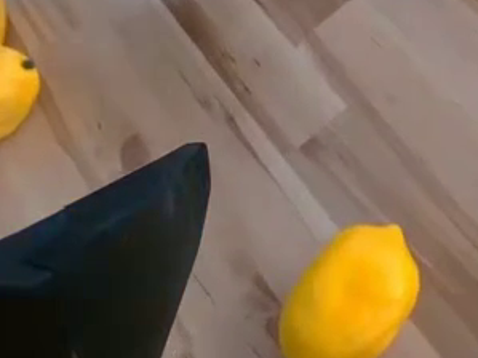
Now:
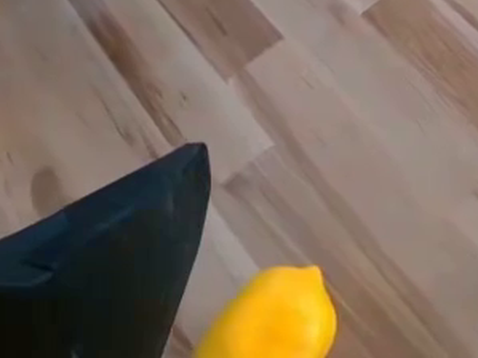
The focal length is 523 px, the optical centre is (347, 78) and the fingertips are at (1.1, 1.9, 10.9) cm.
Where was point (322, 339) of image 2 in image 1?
[405, 297]
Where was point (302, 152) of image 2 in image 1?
[376, 113]
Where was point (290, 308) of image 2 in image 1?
[370, 266]
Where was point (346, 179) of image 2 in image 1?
[421, 138]
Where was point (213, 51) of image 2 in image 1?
[282, 17]
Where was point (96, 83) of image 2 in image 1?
[172, 54]
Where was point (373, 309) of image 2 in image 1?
[454, 266]
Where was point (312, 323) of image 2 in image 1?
[394, 281]
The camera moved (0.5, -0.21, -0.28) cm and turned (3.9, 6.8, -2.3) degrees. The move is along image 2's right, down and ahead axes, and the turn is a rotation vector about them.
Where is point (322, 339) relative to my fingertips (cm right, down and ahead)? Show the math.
Same point in image 1: (405, 297)
Lens distortion: small
With the camera's turn undone = (405, 297) rotated by (-3.9, -6.8, 2.3) degrees = (334, 340)
Disparity in x = 334 − 322 = 12 px
Pixels from centre = 334 − 347 = -13 px
Depth = (focal length × move right − pixels from centre × move ahead) ÷ disparity = (523 × 0.5 − (-13) × (-0.28)) ÷ 12 = (261.5 − 3.64) ÷ 12 = 257.86 ÷ 12 = 21.5 cm
Right of the camera ≈ -1.1 cm
Down from the camera ≈ 10.9 cm
Offset = (right, down, depth) − fingertips = (-1.1, 10.9, 21.5) − (1.1, 1.9, 10.9) = (-2.2, 9.0, 10.6) cm
Would the fingertips close on that exact spot? no
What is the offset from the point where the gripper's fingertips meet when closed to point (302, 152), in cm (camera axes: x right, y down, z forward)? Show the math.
Same point in image 1: (376, 113)
Lens distortion: small, but the point shifts too little to triangulate reliably
Depth by eye ≈ 28.0 cm
Right of the camera = (x − centre x) × depth ÷ focal length = (302 − 347) × 28.0 ÷ 523 = -2.4 cm
Down from the camera = (y − centre y) × depth ÷ focal length = (152 − 78) × 28.0 ÷ 523 = 4.0 cm
Offset = (right, down, depth) − fingertips = (-2.4, 4.0, 28.0) − (1.1, 1.9, 10.9) = (-3.5, 2.1, 17.1) cm
Would the fingertips close on that exact spot? no
